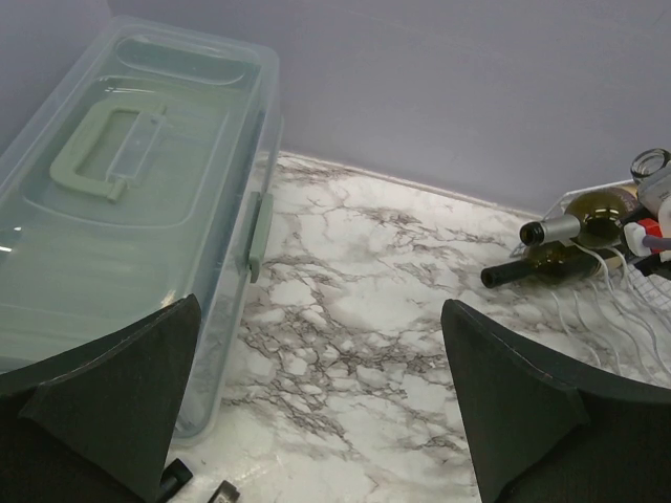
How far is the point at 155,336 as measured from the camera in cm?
11.4

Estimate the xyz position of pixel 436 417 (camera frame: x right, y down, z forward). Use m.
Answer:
(0.116, 0.192, 0.487)

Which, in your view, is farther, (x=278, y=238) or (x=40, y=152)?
(x=278, y=238)

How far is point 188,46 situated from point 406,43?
268 mm

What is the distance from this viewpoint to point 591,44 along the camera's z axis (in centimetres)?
49.5

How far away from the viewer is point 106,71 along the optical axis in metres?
0.398

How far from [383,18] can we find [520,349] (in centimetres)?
51.8

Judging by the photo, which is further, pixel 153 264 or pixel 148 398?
pixel 153 264

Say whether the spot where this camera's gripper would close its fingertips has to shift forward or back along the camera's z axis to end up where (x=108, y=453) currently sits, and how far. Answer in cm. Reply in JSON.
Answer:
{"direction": "back", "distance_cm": 5.8}

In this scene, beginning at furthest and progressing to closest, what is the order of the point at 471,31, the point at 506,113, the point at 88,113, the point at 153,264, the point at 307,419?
the point at 506,113
the point at 471,31
the point at 307,419
the point at 88,113
the point at 153,264

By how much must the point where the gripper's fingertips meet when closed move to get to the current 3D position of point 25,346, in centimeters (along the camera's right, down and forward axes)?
(-18.6, 3.6, 10.1)

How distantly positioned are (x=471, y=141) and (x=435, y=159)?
0.205ft

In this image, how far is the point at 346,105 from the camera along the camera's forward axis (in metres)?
0.612

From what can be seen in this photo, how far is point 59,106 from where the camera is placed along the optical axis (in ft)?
1.185

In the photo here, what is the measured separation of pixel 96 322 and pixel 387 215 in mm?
466

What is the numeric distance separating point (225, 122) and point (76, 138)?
129 mm

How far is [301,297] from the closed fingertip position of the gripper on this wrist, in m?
0.397

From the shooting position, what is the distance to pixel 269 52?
477 mm

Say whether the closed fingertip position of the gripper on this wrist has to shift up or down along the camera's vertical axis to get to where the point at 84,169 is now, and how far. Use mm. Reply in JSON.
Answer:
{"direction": "up", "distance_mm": 89}

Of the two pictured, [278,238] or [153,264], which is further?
[278,238]

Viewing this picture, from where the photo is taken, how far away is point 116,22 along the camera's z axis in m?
0.446

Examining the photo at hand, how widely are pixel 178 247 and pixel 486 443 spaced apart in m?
0.262

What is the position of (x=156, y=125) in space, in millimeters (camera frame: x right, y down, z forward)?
(-166, -120, 371)

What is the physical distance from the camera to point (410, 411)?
1.593 ft

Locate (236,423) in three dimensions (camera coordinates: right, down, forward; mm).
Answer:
(-111, 181, 442)

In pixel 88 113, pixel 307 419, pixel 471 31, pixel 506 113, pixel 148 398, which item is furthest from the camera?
pixel 506 113

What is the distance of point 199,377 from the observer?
1.027 ft
